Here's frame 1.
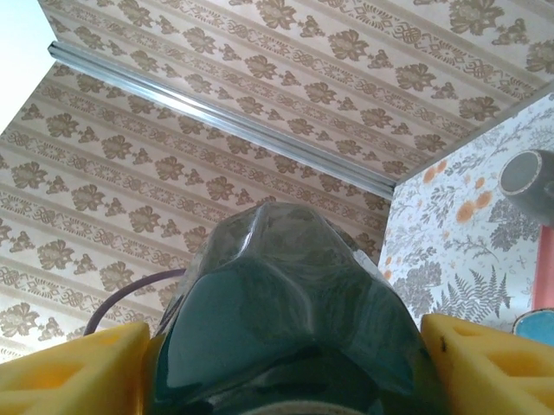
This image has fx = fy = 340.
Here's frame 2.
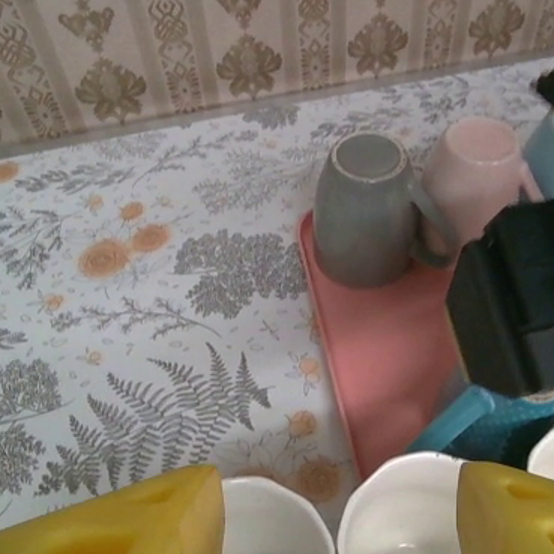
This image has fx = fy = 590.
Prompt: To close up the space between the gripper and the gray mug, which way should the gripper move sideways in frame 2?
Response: right

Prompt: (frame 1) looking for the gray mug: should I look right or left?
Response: right

